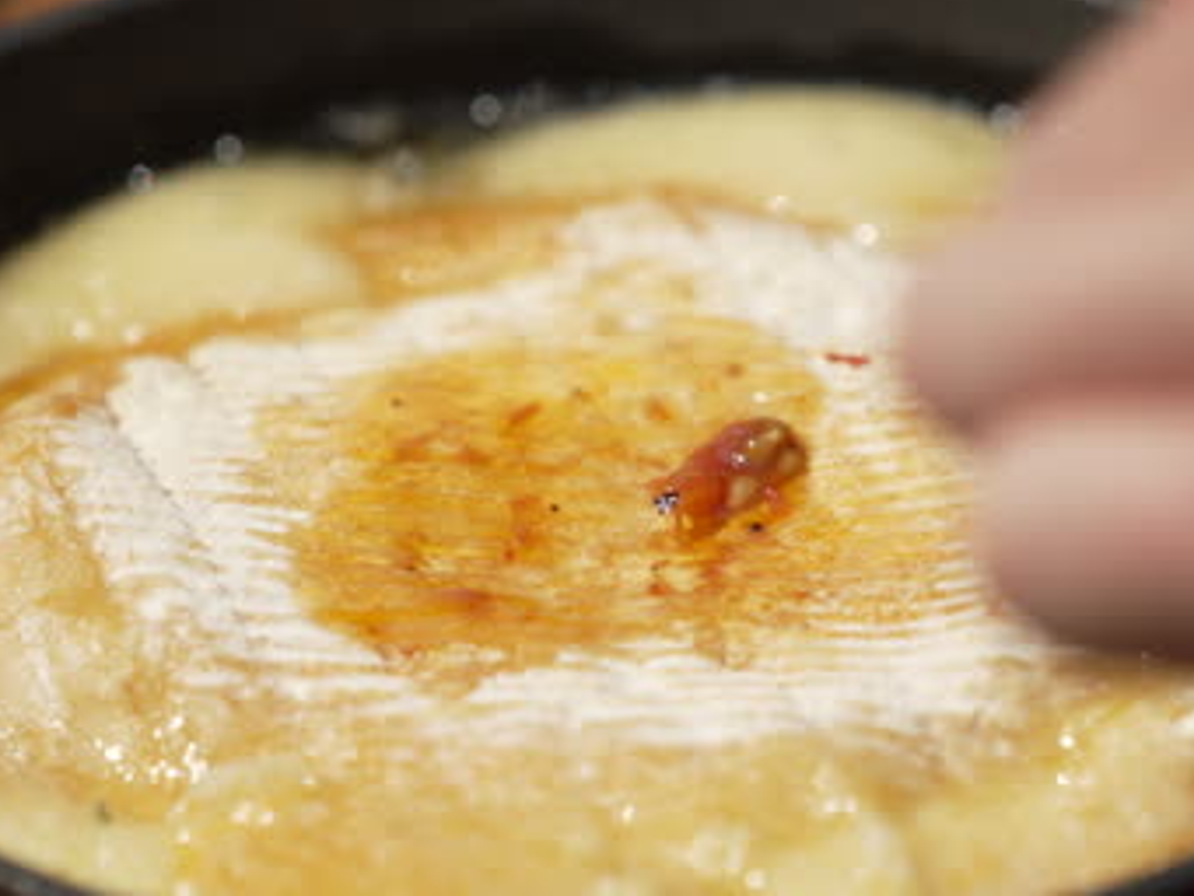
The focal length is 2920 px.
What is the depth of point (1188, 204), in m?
0.245
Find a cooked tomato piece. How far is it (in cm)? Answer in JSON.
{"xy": [730, 474], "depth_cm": 34.4}
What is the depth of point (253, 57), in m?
0.438
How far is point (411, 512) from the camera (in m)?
0.345
